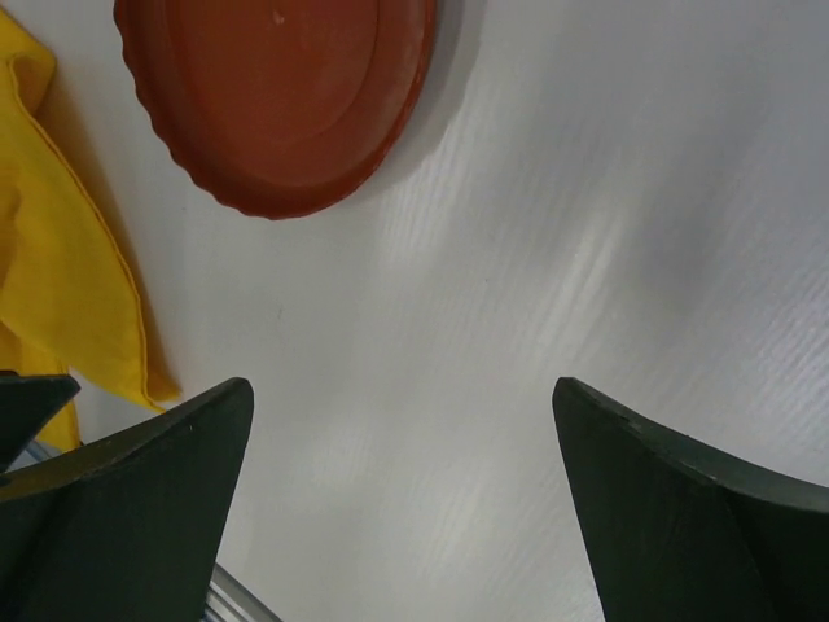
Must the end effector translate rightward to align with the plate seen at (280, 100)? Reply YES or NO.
NO
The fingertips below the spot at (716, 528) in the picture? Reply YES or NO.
NO.
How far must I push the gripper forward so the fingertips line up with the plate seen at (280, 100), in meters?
It's 0.147 m.
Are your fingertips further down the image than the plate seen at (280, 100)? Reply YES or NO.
YES.
